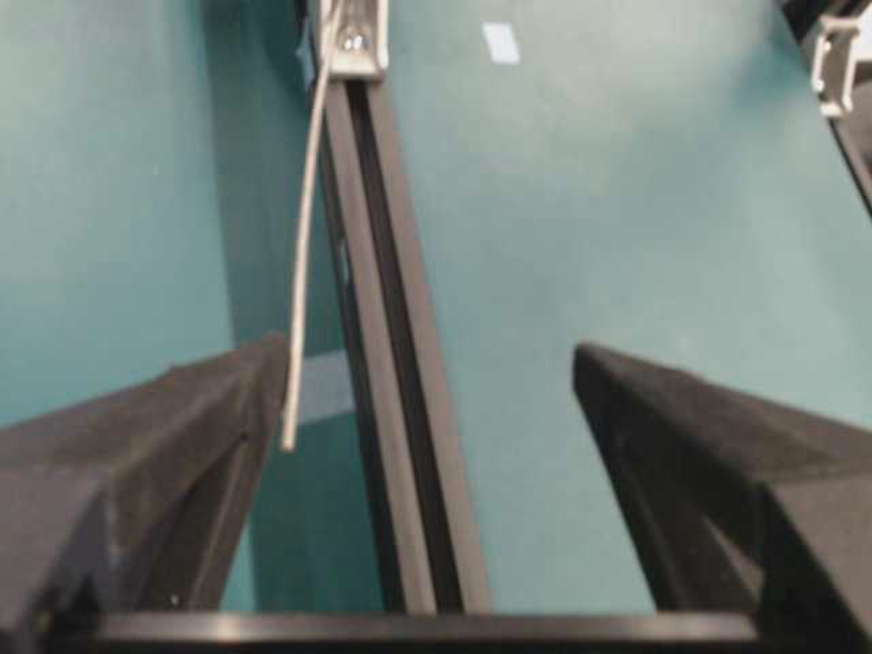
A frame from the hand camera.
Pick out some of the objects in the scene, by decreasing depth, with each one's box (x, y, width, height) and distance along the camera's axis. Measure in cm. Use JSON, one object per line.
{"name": "metal bracket", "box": [812, 15, 49, 104], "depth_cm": 34.6}
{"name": "metal bracket", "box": [320, 0, 68, 80], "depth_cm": 24.7}

